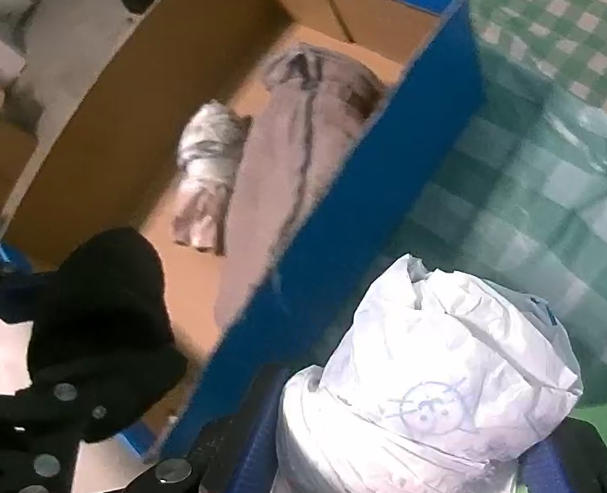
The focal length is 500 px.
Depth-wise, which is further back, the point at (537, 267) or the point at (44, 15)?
the point at (44, 15)

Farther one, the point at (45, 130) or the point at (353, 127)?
the point at (45, 130)

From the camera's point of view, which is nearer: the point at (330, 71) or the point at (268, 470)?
the point at (268, 470)

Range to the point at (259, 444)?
approximately 0.090m

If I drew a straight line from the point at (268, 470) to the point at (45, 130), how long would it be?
approximately 2.054m

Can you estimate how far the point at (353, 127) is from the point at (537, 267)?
approximately 0.149m

